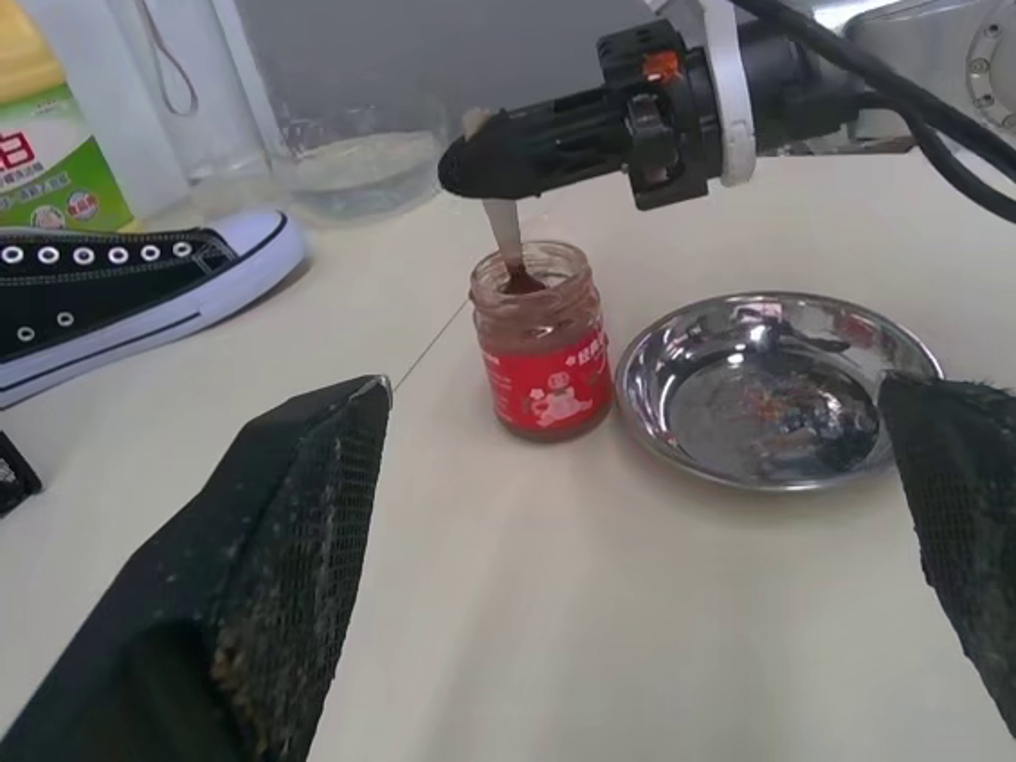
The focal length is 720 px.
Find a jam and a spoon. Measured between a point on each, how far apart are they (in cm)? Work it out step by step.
Jam: at (541, 341), depth ~ 29.9 cm
Spoon: at (505, 235), depth ~ 30.3 cm
Gap in the image plane ~ 4.8 cm
Depth gap = 30.3 - 29.9 = 0.4 cm
Straight-line distance = sqrt(gap in the image plane**2 + depth gap**2) = sqrt(4.8**2 + 0.4**2) = 4.8 cm
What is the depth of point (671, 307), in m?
0.410
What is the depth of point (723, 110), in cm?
23.6
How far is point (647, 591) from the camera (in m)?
0.258
